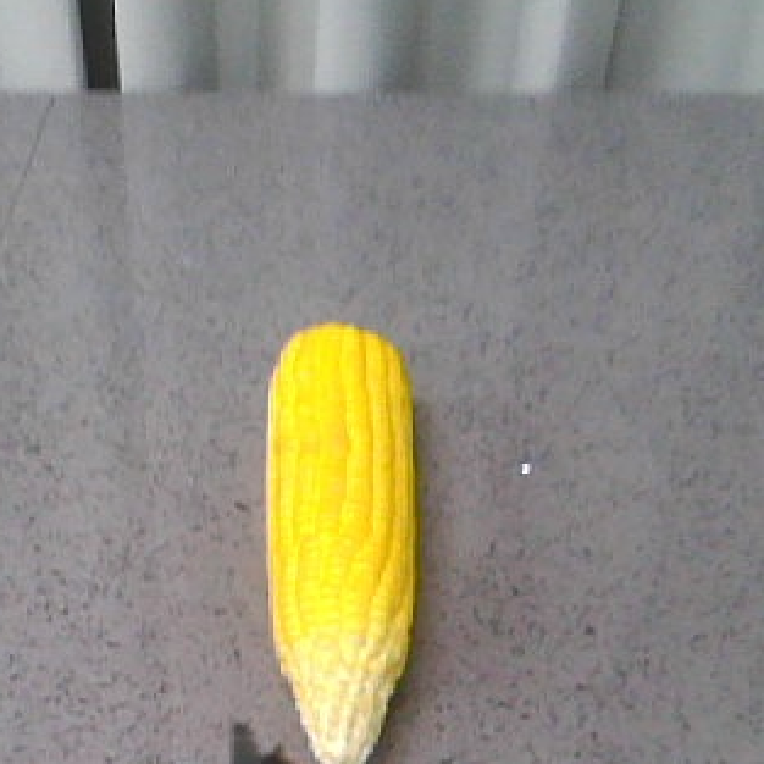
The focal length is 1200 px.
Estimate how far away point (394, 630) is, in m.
0.343
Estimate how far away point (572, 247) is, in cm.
55.7
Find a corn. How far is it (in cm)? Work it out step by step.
Position in the image: (338, 452)
Endpoints: (268, 553), (412, 549)
Size in pixels = √((412 − 268)² + (553 − 549)²) = 144 px
True size ≈ 4.4 cm
Depth = focal length × true size / size in pixels = 1200 × 4.4 / 144 = 36.7 cm
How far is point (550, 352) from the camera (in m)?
0.496
